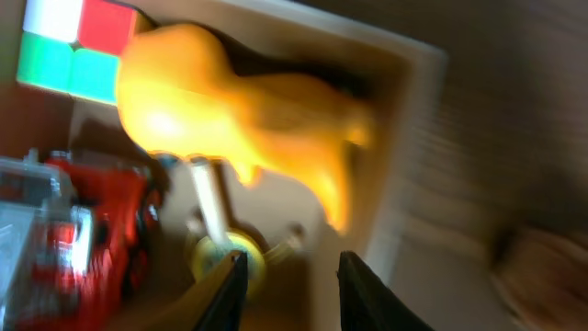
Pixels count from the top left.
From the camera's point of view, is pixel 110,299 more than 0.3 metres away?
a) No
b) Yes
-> a) No
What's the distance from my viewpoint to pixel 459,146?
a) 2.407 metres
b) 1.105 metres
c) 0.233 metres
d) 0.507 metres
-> c) 0.233 metres
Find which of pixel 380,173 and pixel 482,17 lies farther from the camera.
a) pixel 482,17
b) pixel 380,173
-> a) pixel 482,17
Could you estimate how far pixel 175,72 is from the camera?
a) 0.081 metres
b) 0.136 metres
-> b) 0.136 metres
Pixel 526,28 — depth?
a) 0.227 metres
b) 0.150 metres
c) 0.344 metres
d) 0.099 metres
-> a) 0.227 metres
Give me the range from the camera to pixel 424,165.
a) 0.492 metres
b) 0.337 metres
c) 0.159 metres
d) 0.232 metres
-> d) 0.232 metres
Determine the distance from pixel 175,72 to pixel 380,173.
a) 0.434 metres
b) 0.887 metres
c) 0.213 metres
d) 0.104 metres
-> d) 0.104 metres
